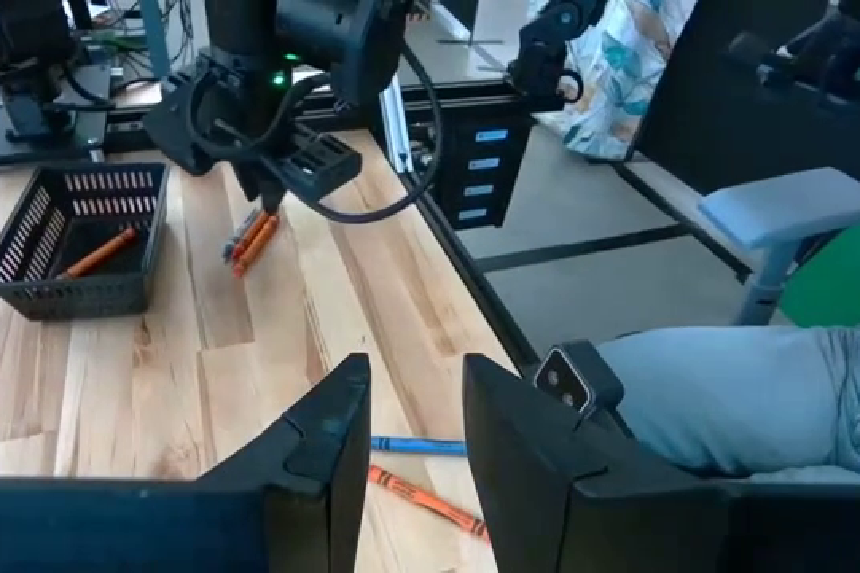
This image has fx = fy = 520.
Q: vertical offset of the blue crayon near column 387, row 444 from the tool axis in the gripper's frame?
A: down 151 millimetres
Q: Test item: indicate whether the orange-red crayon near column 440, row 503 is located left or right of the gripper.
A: right
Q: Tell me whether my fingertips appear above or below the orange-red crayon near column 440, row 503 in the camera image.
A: above
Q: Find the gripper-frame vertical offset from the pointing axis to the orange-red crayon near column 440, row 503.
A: down 168 millimetres
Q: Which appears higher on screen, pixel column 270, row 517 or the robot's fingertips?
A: the robot's fingertips
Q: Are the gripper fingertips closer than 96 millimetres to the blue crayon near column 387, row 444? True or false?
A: false
